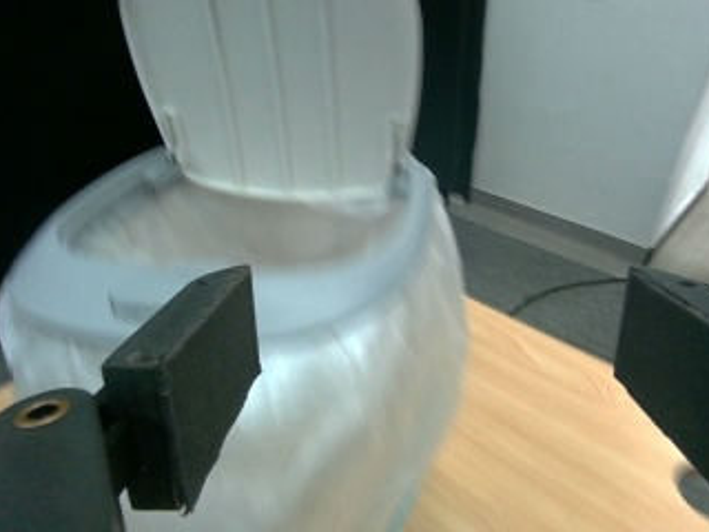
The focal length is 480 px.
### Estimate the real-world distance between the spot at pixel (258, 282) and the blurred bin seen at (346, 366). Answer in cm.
About 4.7 cm

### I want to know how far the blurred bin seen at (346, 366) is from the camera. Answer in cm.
About 18.0 cm

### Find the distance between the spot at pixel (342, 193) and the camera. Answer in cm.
About 31.6 cm

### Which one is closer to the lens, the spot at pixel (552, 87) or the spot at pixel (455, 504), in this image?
The spot at pixel (455, 504)

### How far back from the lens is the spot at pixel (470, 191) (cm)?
About 202.3 cm

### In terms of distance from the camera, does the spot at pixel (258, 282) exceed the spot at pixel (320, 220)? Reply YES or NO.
NO

